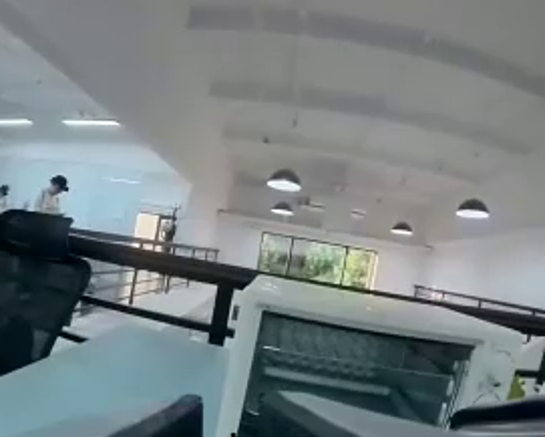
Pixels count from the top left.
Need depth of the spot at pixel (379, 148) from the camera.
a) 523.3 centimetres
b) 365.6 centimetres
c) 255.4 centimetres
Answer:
a
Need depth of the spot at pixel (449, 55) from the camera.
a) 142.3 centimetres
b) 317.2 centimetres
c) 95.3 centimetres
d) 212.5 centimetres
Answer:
b
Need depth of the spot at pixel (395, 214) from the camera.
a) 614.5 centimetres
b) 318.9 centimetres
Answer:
a
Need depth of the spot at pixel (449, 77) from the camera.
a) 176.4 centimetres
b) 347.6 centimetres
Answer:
b
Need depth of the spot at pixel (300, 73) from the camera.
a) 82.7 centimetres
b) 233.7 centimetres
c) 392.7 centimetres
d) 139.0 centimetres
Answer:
c
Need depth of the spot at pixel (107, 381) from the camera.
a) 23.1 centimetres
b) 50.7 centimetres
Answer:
b
